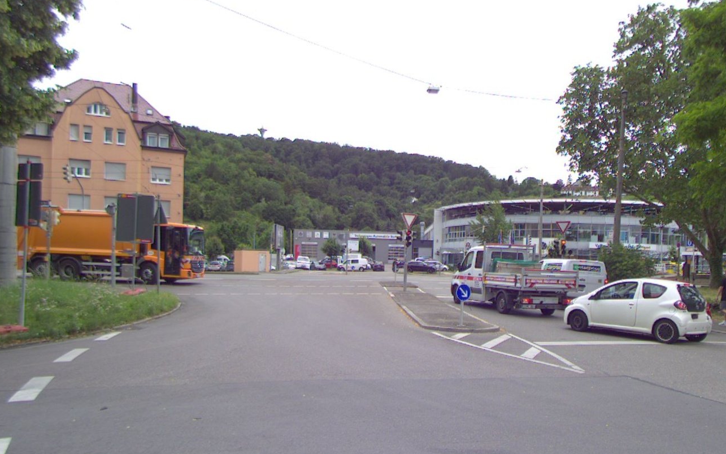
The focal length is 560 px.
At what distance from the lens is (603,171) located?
116 ft

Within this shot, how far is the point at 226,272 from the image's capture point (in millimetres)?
32897

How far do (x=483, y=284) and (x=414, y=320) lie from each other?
270 inches

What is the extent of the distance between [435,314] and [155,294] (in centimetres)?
894

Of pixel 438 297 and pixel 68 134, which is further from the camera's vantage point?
pixel 68 134

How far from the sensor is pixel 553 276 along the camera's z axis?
1763 centimetres

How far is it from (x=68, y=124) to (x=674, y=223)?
52219mm

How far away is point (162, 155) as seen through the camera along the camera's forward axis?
2259 inches

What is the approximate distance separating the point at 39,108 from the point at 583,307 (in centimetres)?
1322

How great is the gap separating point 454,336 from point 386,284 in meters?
17.2

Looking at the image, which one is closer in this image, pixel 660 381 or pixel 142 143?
pixel 660 381

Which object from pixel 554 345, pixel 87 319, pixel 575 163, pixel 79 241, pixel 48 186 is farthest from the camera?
pixel 48 186

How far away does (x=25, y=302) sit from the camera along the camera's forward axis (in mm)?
14100

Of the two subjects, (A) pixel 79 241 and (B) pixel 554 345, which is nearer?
(B) pixel 554 345

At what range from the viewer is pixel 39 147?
5378 centimetres

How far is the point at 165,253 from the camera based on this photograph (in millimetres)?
27003

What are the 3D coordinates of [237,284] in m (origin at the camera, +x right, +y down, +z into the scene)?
(-5.58, 2.54, 25.30)

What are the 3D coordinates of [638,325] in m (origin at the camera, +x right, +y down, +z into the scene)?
(6.63, 2.28, 12.83)

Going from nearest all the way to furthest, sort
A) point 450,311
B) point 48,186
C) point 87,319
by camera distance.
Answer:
point 87,319 < point 450,311 < point 48,186

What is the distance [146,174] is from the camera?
5675 centimetres

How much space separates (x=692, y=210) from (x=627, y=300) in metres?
26.8

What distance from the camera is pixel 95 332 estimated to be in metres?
11.8

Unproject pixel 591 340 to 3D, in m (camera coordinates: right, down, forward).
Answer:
(4.87, 2.31, 11.41)
